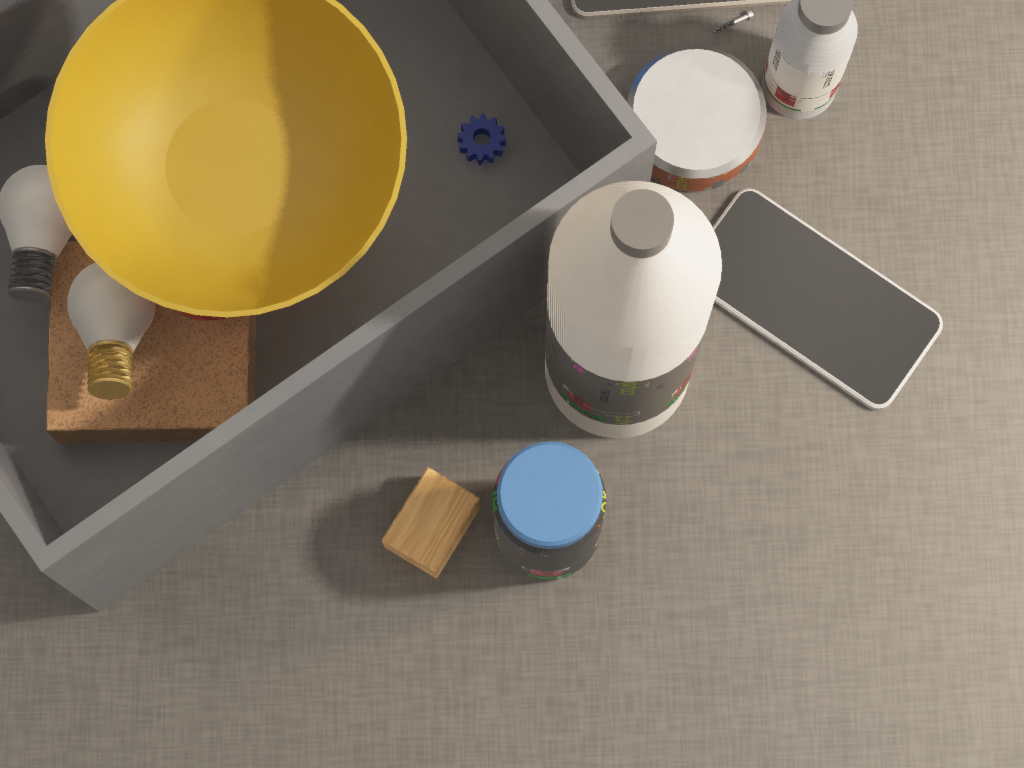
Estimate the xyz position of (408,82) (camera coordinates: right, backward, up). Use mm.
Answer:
(-64, -1449, 187)

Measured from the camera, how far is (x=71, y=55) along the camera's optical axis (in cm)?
124.6

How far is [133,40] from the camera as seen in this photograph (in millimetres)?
1283

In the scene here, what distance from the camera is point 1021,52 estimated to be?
1.46m

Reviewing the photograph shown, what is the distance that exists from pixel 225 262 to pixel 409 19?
244 mm

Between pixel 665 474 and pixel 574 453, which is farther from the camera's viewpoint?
pixel 665 474

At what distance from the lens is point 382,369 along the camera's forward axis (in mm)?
1312

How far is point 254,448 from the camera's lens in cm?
128.0

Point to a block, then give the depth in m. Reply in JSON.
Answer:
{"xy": [431, 522], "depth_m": 1.361}

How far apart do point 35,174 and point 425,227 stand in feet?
0.78

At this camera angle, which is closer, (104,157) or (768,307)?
(104,157)

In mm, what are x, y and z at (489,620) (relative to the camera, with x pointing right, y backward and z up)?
(-13, -1379, -140)

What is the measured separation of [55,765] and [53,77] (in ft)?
1.38

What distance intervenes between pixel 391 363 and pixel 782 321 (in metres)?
0.25

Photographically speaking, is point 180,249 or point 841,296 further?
point 841,296

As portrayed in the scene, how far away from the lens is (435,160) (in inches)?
56.62

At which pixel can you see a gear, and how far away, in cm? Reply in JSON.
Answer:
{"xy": [476, 130], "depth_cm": 143.2}

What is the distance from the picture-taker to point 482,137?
1441 millimetres

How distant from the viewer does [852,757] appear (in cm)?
136.0
